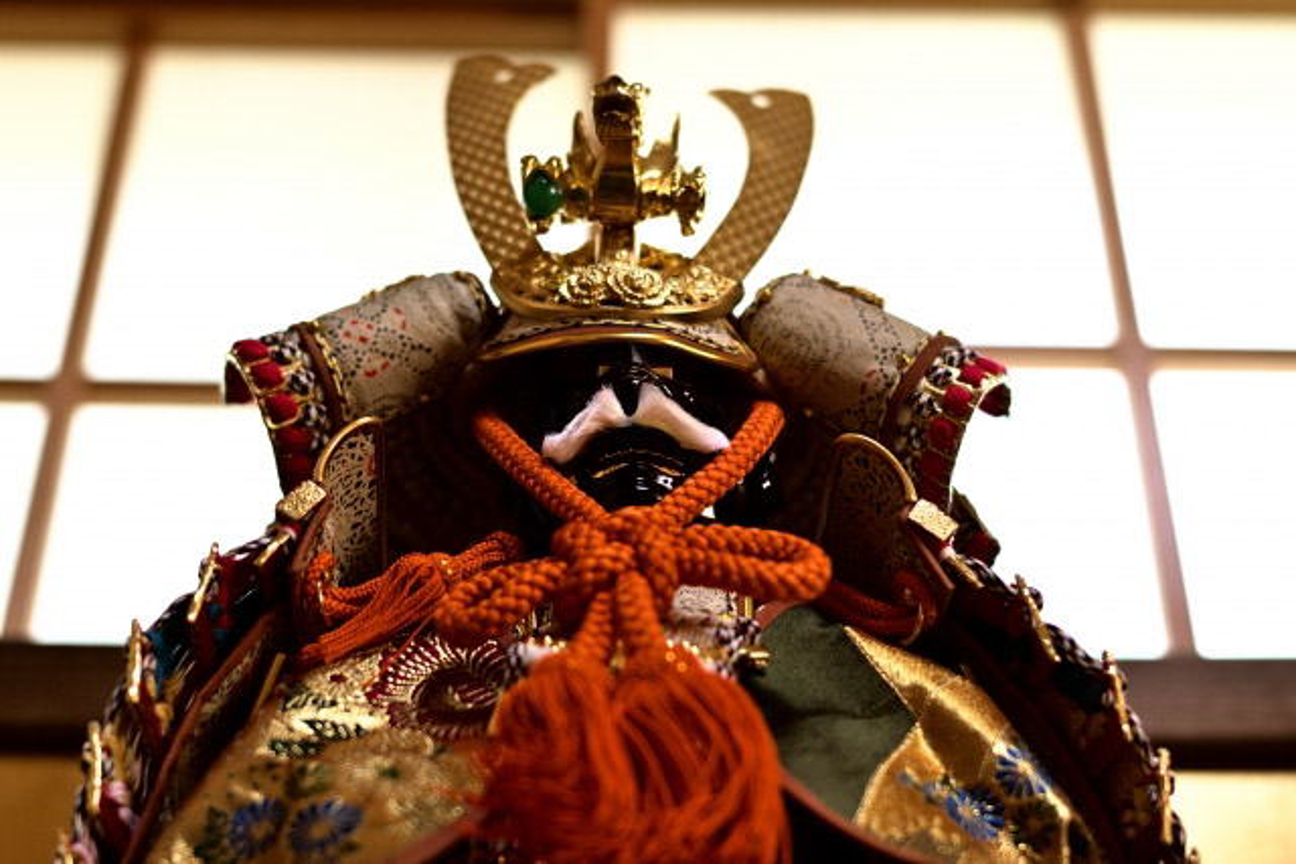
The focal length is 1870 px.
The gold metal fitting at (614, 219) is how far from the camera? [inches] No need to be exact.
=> 30
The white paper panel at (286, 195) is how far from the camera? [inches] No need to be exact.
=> 40
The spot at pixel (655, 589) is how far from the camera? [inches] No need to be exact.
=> 24
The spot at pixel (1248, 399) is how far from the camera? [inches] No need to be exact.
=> 37
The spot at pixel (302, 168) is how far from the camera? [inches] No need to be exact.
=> 41
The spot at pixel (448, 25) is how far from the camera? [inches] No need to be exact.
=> 43
